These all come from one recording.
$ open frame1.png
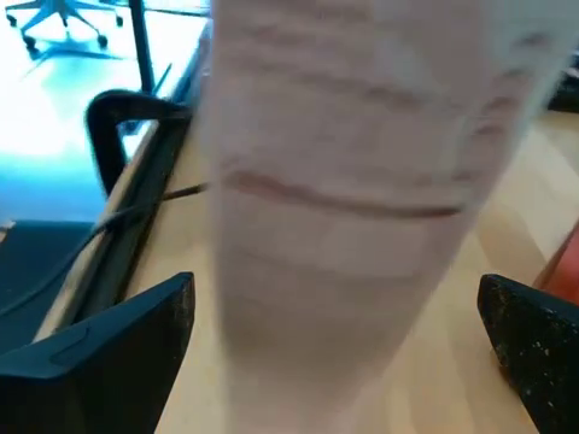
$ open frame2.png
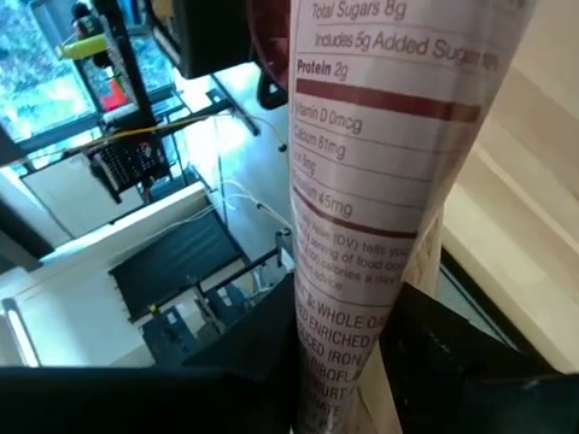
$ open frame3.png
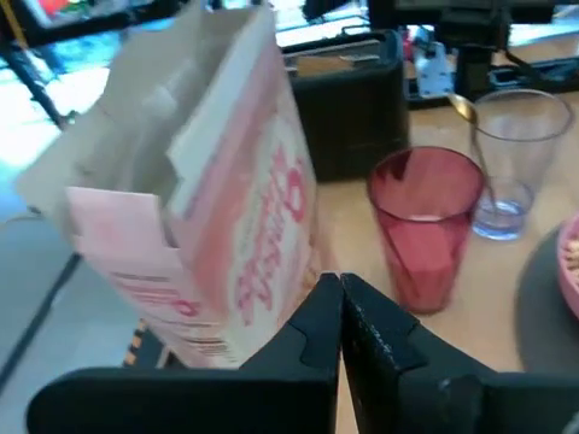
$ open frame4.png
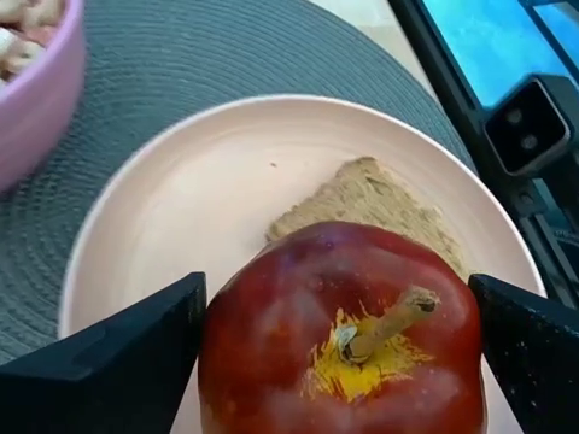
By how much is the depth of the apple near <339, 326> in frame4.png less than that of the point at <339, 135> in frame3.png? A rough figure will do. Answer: 418 millimetres
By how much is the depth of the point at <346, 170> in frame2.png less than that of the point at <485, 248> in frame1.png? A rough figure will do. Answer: 231 millimetres
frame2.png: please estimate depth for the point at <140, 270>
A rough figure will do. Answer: 4329 millimetres
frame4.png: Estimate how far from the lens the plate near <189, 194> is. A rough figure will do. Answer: 180 millimetres
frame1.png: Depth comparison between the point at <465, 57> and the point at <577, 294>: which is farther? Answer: the point at <577, 294>
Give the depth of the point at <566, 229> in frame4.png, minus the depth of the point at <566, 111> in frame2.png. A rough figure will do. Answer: -76 millimetres
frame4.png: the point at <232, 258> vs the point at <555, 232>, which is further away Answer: the point at <555, 232>
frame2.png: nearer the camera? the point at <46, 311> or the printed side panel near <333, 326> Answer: the printed side panel near <333, 326>
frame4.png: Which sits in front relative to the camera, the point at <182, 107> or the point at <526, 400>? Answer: the point at <526, 400>
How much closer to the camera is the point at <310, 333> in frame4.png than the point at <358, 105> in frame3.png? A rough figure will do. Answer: 390 millimetres
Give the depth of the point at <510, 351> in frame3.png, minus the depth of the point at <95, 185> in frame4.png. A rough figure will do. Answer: 168 millimetres
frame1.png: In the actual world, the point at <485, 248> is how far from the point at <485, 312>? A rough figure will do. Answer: 212 millimetres
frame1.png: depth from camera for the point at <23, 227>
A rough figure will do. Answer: 1327 millimetres
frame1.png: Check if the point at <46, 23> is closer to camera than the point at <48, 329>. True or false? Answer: false
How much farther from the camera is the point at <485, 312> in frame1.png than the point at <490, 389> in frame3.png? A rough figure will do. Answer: 67 millimetres
